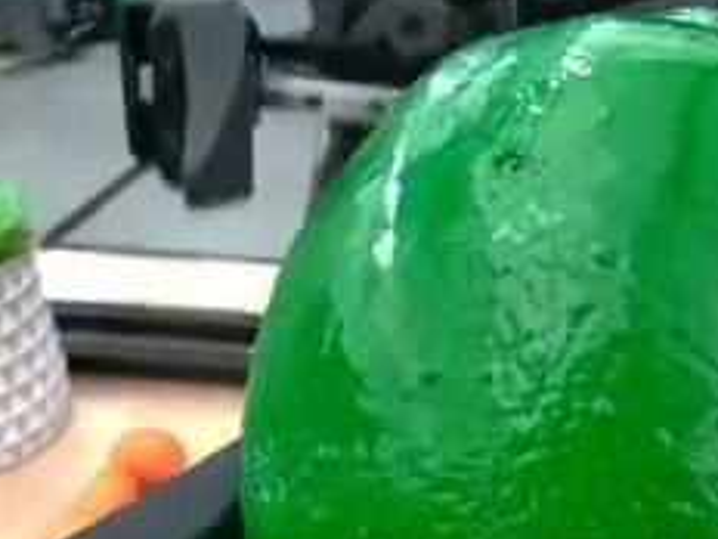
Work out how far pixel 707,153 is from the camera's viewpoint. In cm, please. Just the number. 7.0
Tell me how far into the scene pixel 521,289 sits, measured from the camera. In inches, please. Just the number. 2.7
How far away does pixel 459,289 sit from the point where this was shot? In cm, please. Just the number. 7.1
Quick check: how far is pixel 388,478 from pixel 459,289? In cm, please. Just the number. 1.4
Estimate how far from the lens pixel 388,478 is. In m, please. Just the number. 0.071
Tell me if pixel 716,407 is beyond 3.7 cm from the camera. Yes
